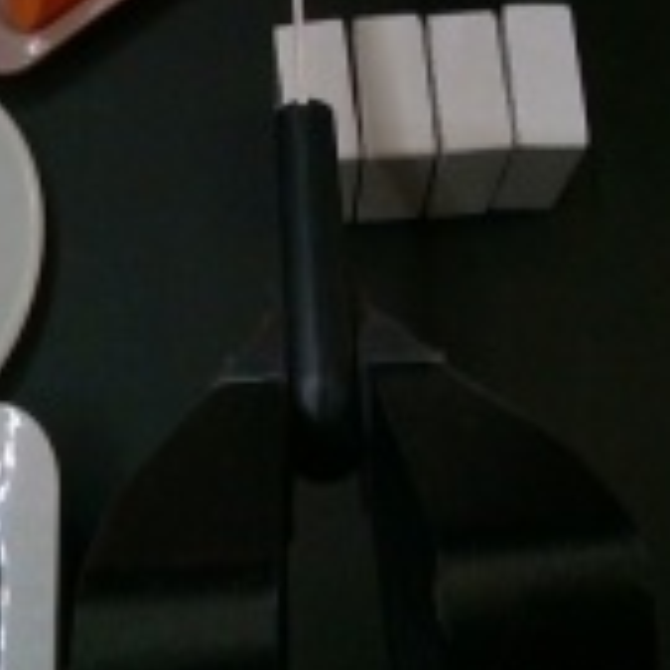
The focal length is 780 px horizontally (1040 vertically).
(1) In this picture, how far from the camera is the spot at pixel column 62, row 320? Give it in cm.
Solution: ~26 cm
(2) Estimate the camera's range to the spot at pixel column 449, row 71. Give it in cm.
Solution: ~25 cm
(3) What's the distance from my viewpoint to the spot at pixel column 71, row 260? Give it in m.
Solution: ~0.27 m
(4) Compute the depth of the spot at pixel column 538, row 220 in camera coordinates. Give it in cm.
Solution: ~28 cm
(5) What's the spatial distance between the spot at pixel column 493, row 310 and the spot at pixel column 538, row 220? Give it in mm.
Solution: ~30 mm
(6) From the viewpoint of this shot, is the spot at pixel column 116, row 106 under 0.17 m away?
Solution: nope
